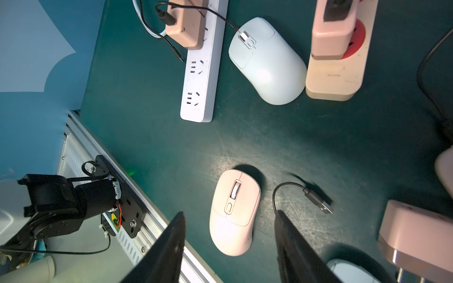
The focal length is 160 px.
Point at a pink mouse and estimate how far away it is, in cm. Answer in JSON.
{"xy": [231, 235], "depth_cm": 19.0}
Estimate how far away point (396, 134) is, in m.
0.151
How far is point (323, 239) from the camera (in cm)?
17.6
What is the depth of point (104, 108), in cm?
39.1
